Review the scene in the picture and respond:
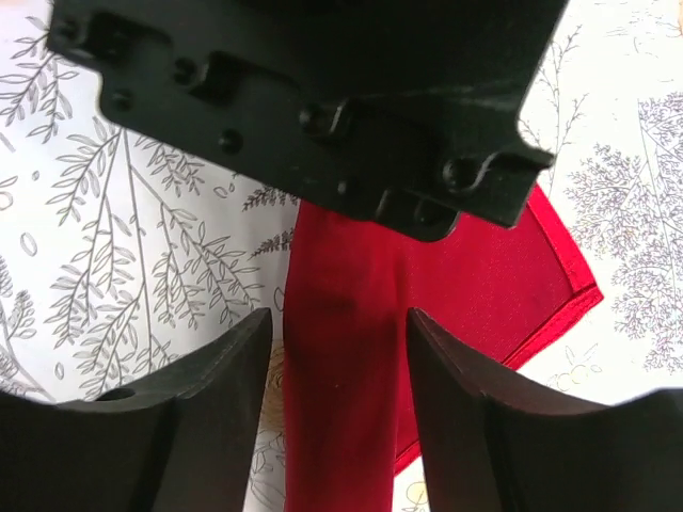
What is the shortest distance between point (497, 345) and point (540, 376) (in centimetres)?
2.9

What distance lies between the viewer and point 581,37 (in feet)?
0.563

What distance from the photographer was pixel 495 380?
0.268 feet

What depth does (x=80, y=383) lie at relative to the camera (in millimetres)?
155

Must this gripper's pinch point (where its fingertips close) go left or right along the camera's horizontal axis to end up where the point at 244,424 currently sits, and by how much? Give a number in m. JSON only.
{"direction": "left", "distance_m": 0.022}

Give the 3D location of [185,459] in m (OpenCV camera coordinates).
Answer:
(-0.024, 0.031, 0.064)

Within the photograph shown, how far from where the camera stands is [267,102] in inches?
2.35

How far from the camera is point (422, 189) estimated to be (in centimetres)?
6.0

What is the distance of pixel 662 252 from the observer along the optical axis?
0.193m

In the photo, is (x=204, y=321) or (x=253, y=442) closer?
(x=253, y=442)

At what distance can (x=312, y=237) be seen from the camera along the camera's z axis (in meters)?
0.154

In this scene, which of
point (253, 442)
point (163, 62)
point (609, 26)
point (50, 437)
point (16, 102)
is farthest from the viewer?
point (609, 26)

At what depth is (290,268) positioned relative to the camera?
0.161 m

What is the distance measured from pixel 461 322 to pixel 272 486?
10.5cm

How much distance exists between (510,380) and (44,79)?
0.168 m

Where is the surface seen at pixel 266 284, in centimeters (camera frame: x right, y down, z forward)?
(-2.9, 0.9, 16.2)

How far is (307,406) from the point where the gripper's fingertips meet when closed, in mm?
42

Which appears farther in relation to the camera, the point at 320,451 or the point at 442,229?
the point at 320,451

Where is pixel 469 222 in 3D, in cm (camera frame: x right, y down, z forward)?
(5.2, -1.6, 17.3)

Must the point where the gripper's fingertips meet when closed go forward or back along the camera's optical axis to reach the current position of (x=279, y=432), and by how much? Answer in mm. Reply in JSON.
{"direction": "forward", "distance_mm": 23}

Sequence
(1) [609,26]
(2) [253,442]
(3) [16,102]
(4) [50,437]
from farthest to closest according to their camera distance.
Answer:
(1) [609,26]
(3) [16,102]
(2) [253,442]
(4) [50,437]

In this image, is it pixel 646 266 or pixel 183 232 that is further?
pixel 646 266

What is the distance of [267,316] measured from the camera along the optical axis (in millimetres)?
132

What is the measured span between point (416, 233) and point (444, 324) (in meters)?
0.115

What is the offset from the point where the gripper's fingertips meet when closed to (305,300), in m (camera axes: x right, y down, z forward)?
(-0.012, -0.004, 0.008)

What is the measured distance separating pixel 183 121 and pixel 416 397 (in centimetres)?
9.1

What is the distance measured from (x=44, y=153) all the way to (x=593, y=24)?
218 mm
